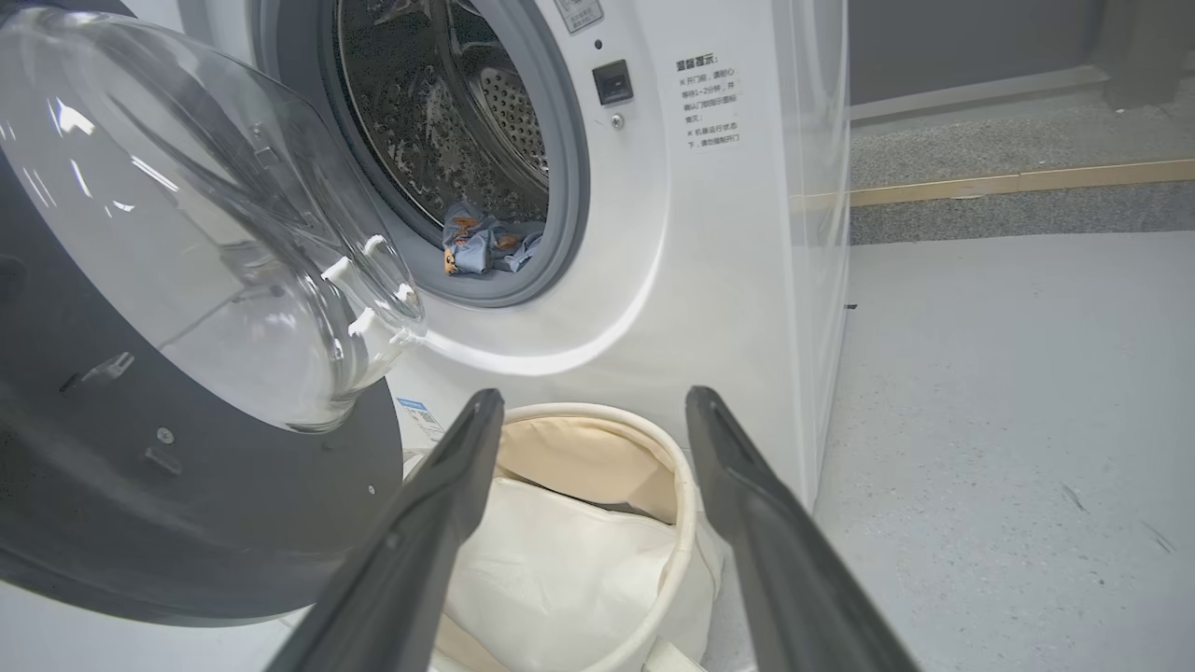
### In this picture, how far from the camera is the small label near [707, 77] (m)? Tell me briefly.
The small label near [707, 77] sits 0.243 m from the camera.

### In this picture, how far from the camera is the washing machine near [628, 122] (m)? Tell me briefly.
The washing machine near [628, 122] sits 0.295 m from the camera.

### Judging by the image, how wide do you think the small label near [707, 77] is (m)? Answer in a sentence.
The estimated width of the small label near [707, 77] is 0.033 m.

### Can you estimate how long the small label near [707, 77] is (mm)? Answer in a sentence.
The physical length of the small label near [707, 77] comes to roughly 49 mm.

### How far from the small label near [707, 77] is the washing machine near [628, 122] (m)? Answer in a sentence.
The segment joining the washing machine near [628, 122] and the small label near [707, 77] has a length of 0.065 m.

